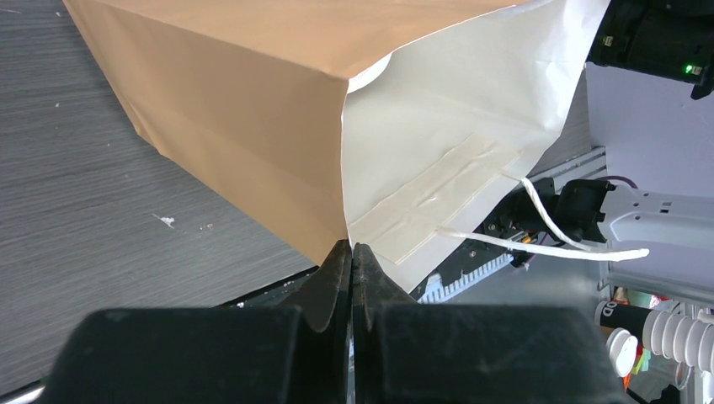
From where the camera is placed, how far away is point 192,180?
1.166 feet

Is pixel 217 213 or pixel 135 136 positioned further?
pixel 217 213

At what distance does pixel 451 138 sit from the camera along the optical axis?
0.294 m

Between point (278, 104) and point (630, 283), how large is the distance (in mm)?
924

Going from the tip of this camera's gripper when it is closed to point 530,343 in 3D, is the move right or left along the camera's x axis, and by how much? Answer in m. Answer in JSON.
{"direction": "right", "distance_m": 0.018}

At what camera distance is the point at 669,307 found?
2.345 feet

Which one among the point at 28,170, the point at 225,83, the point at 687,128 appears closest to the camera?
the point at 225,83

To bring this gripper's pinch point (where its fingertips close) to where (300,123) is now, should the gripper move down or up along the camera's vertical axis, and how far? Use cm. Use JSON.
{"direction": "up", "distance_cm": 4.4}

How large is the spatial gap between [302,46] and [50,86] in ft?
0.981

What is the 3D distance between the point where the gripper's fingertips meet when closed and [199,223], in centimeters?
26.3

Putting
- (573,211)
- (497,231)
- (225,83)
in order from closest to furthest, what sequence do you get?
(225,83), (573,211), (497,231)

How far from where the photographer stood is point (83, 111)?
306mm

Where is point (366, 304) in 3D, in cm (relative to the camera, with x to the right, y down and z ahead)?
(0.2, 2.2, 8.2)

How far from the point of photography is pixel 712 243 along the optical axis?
1.307ft

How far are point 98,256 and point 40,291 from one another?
0.158 ft

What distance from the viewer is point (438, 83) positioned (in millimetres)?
288

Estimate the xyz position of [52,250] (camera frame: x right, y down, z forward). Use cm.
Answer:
(-25.6, 3.9, 30.2)

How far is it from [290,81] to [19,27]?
0.313 meters

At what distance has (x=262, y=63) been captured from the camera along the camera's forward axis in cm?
11.6

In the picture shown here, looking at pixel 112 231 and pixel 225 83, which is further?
pixel 112 231

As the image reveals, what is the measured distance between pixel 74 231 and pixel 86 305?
0.219 feet

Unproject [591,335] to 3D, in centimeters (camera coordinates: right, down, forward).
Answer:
(2.2, 1.2, 3.3)

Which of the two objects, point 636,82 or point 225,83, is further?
point 636,82

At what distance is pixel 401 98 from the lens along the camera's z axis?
11.84 inches

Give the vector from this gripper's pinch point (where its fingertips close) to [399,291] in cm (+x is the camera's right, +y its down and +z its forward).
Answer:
(1.3, 0.4, -5.7)

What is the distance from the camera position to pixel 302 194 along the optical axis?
5.39 inches

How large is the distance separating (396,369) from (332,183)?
0.091 meters
